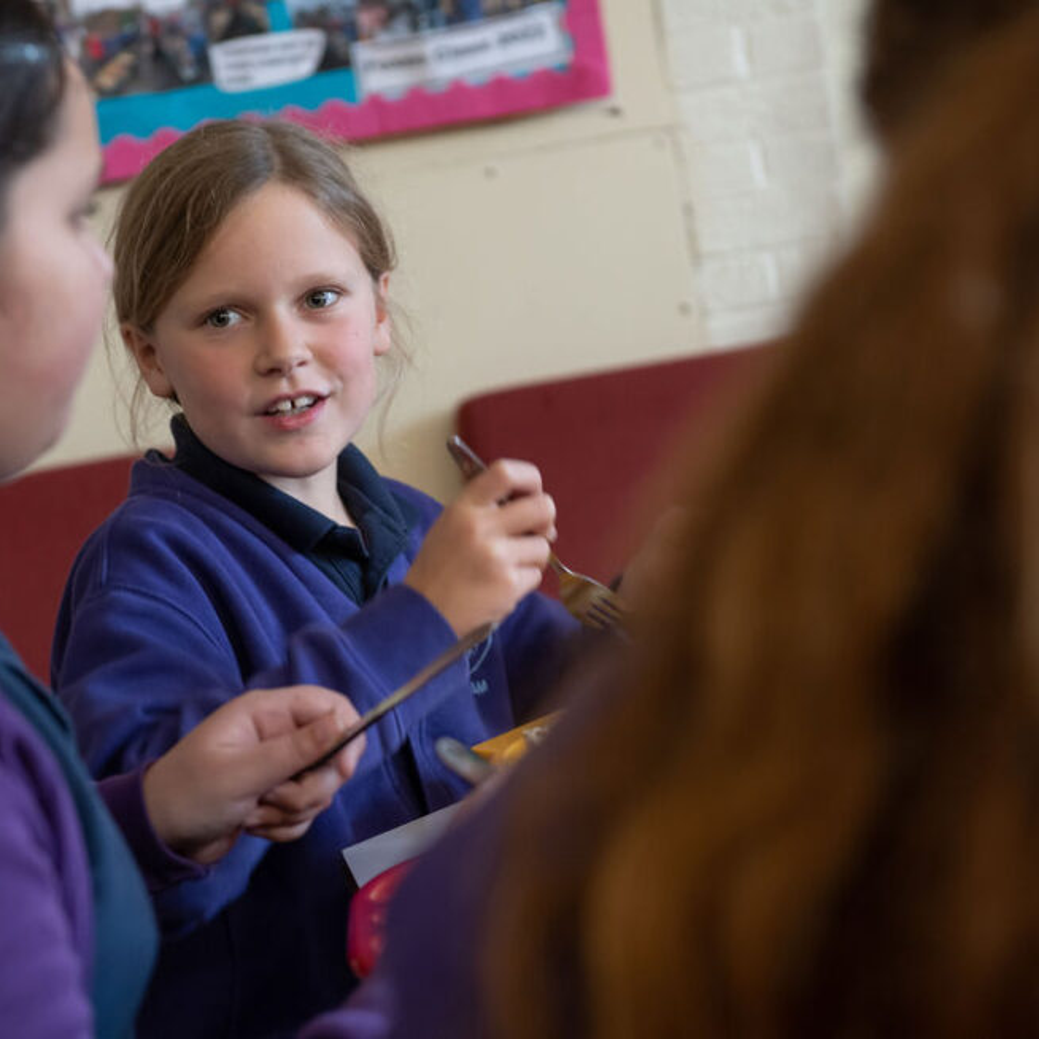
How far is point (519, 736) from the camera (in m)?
0.794
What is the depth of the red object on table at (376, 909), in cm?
63.7
